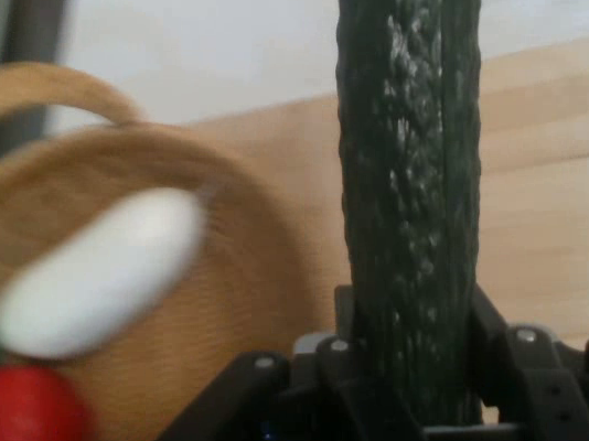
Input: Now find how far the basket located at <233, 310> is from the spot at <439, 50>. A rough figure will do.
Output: roughly 28 centimetres
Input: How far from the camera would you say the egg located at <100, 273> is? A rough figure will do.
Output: The depth is 37 centimetres.
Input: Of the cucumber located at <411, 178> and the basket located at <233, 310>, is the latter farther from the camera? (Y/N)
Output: Y
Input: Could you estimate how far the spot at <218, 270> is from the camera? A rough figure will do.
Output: Looks like 40 centimetres.
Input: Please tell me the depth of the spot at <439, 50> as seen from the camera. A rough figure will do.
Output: Somewhere near 14 centimetres.
